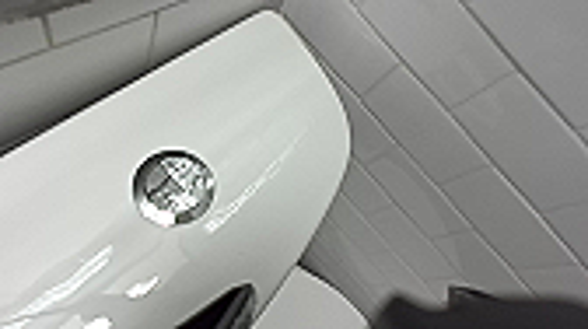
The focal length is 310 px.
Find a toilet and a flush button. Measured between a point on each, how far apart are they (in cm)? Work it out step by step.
Toilet: at (166, 197), depth ≈ 23.2 cm
Flush button: at (173, 180), depth ≈ 23.8 cm
Difference in the image plane ≈ 1.3 cm
Depth difference = 23.8 − 23.2 = 0.6 cm
Total distance = √(difference in the image plane² + depth difference²) = √(1.3² + 0.6²) = 1.4 cm
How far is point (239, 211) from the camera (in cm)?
25.0
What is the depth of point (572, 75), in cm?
26.0
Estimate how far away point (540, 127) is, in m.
0.297
